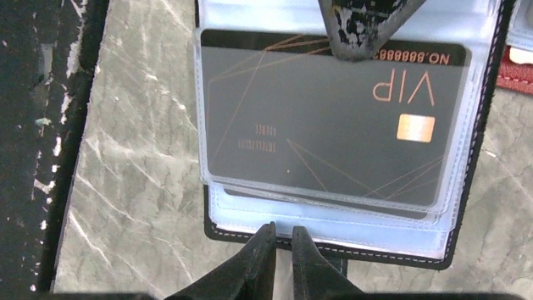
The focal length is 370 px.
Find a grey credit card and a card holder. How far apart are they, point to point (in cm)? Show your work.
Grey credit card: pixel (328, 125), depth ≈ 12.8 cm
Card holder: pixel (408, 238), depth ≈ 14.3 cm
Offset across the image ≈ 5.2 cm
Depth offset = 14.3 - 12.8 = 1.5 cm
Total distance = √(offset across the image² + depth offset²) = √(5.2² + 1.5²) = 5.4 cm
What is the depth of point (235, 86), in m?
0.131
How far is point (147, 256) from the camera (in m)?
0.176
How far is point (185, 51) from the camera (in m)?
0.143
